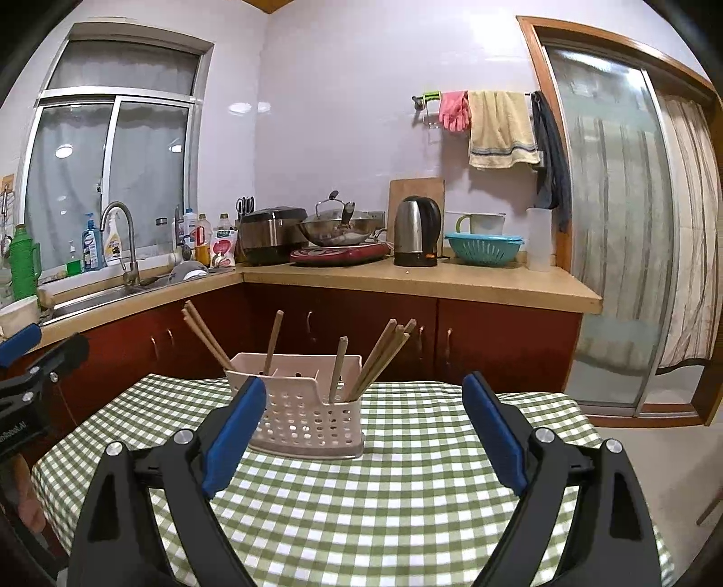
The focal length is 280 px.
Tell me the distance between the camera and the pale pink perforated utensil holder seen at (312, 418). 33.9cm
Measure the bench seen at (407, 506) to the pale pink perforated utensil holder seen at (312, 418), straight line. 16.9cm
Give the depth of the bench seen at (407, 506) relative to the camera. 27.2cm
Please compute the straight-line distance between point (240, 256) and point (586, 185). 177.1cm
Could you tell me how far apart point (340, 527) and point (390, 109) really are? 147.5cm
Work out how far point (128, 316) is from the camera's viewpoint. 58.6cm
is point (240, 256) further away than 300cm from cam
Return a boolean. false
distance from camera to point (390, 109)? 109.0cm
